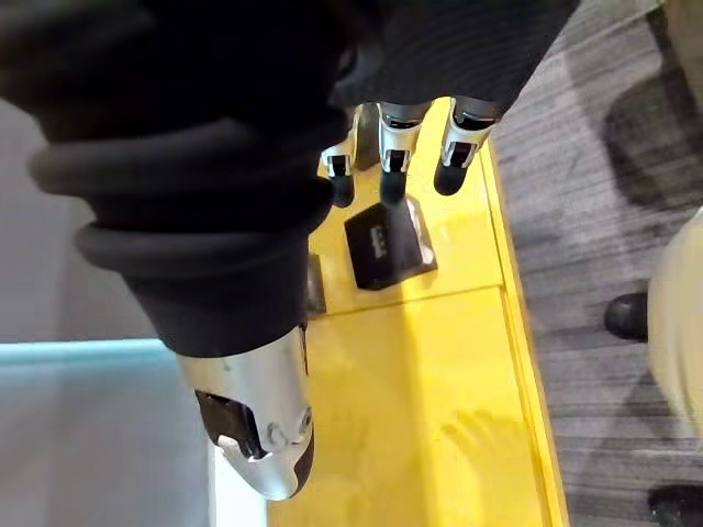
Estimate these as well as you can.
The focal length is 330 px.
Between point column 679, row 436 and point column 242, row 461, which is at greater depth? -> point column 679, row 436
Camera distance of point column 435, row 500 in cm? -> 41.1
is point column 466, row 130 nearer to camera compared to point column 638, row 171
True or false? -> true
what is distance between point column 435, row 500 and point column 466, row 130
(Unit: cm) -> 44.6
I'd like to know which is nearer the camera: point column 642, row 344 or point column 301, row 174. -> point column 301, row 174
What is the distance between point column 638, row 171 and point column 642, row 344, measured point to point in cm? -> 26.2
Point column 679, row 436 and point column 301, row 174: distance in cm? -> 65.9
